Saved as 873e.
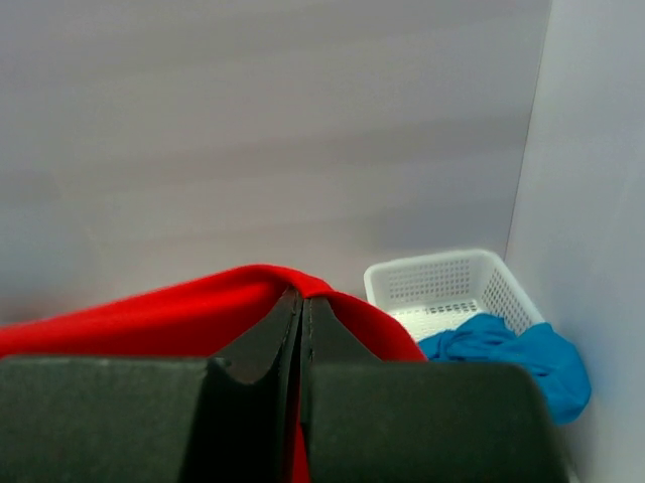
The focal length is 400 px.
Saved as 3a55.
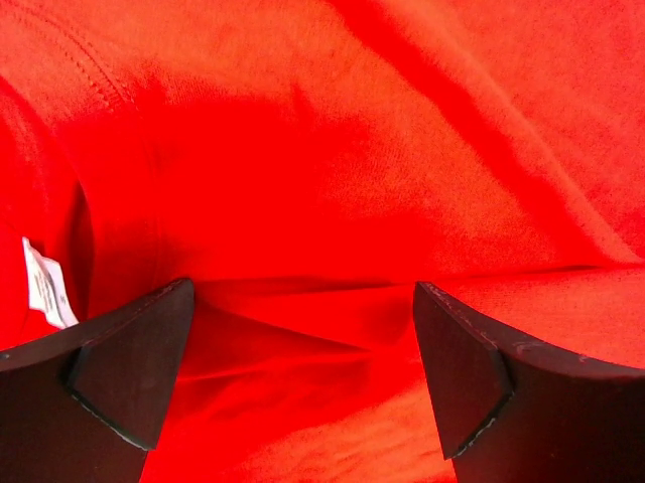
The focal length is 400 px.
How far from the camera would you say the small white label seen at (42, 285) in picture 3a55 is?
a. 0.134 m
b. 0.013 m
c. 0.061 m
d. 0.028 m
a. 0.134 m
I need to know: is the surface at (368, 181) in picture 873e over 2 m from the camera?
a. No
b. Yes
a. No
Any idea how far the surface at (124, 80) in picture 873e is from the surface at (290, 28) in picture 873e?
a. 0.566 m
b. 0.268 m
b. 0.268 m
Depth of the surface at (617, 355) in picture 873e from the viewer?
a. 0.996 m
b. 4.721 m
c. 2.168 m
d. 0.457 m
d. 0.457 m
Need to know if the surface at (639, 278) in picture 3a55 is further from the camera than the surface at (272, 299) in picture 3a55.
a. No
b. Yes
b. Yes
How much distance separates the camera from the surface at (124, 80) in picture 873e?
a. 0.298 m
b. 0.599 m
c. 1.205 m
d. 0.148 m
b. 0.599 m
